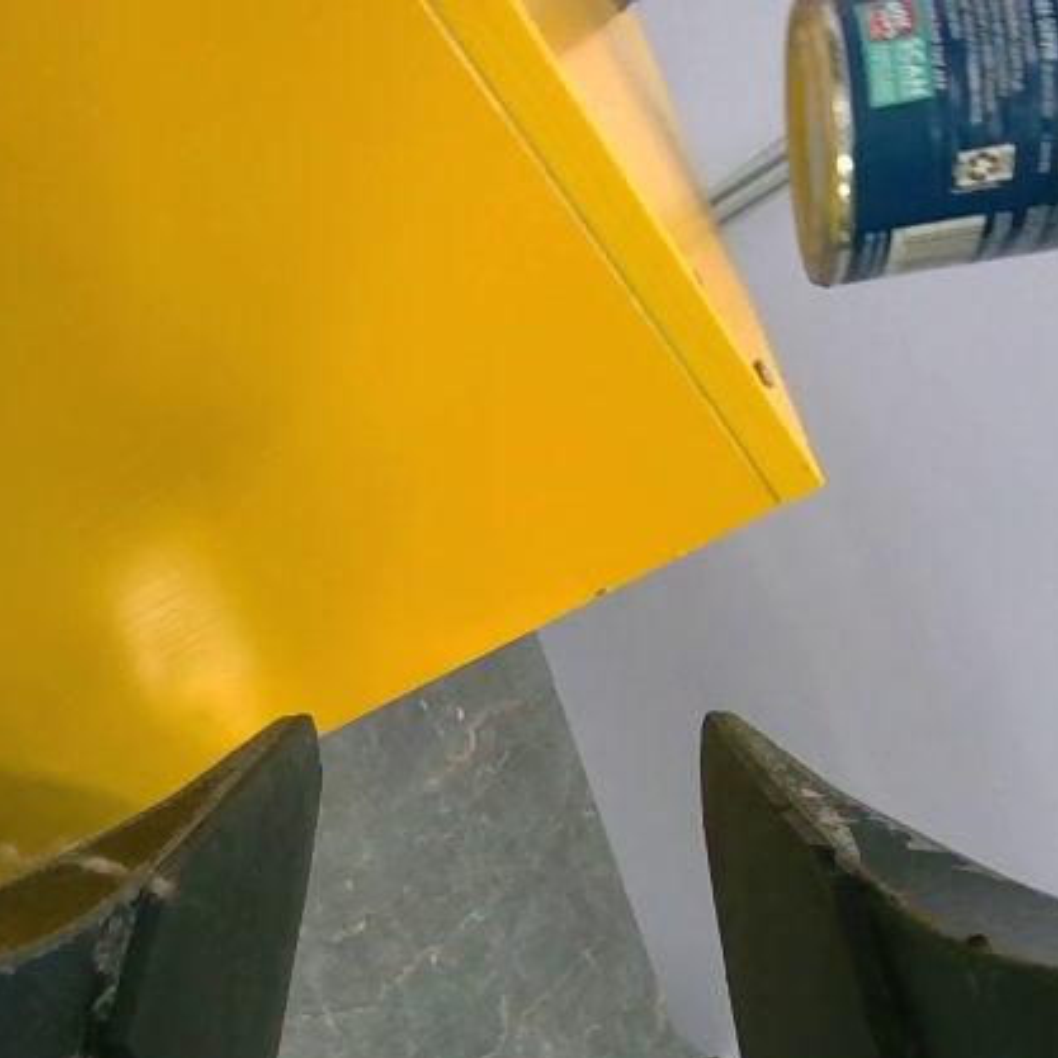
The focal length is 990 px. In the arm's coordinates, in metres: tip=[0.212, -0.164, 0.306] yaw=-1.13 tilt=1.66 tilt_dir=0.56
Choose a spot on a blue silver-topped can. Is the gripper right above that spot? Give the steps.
Blue silver-topped can: pixel (957, 128)
Spot straight below the gripper: left of the picture
Error right in the picture ~ 0.041 m
Error up in the picture ~ 0.179 m
Picture right, in the arm's axes = (cos(yaw), sin(yaw)) = (cos(-1.13), sin(-1.13)) = (0.427, -0.904)
Picture up, in the arm's axes = (-sin(yaw), cos(yaw)) = (0.904, 0.427)
Move = error right * picture right + error up * picture up = 0.041 * (0.427, -0.904) + 0.179 * (0.904, 0.427) = (0.179, 0.039) m
New position = tip + move = (0.212, -0.164) + (0.179, 0.039) = (0.391, -0.125) m
Distance to move = sqrt(0.179**2 + 0.039**2) = 0.183 m
Lined up (within 0.02 m)? 0.183 >= 0.02, so no
